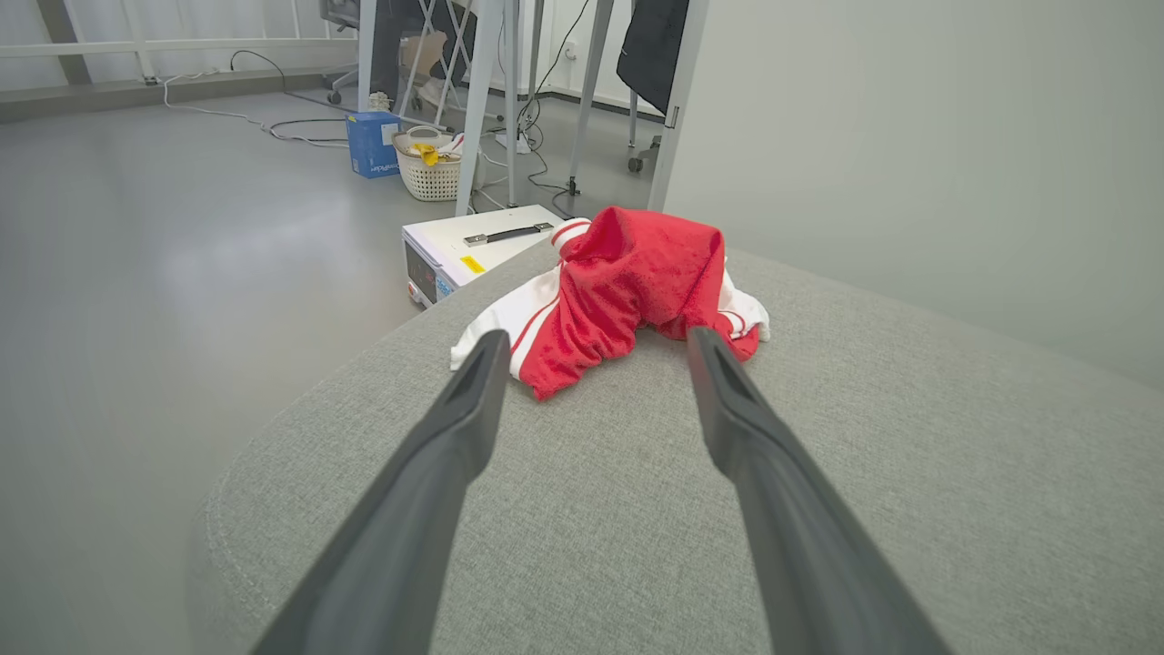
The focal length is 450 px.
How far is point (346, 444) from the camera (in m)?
0.228
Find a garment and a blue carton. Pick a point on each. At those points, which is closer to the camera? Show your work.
Garment: at (640, 276), depth ≈ 26.5 cm
Blue carton: at (374, 125), depth ≈ 130.7 cm
Comparison: 26.5 < 130.7
Closer to the camera: garment
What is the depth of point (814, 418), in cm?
26.6
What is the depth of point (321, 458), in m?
0.219
